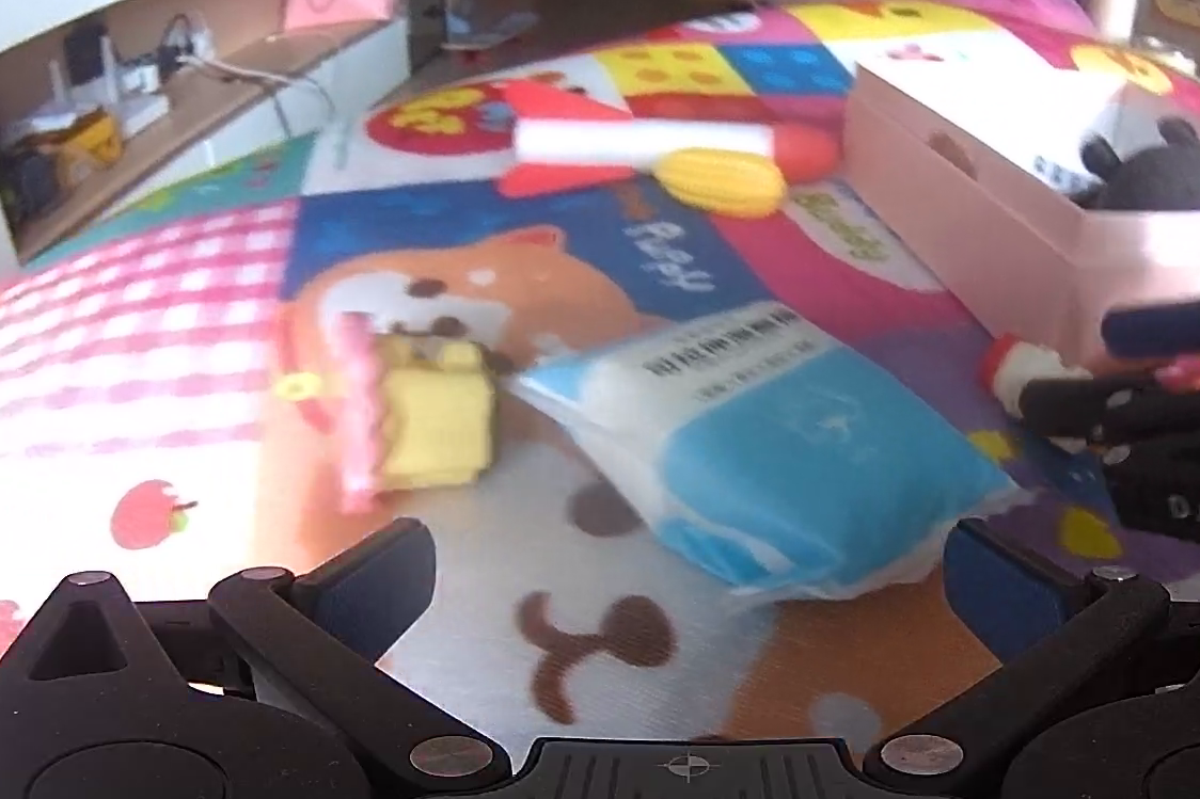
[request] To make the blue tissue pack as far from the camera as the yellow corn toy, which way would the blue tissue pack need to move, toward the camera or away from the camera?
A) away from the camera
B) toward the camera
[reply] A) away from the camera
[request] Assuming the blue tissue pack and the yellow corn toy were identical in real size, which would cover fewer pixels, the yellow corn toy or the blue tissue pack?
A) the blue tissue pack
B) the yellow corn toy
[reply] B) the yellow corn toy
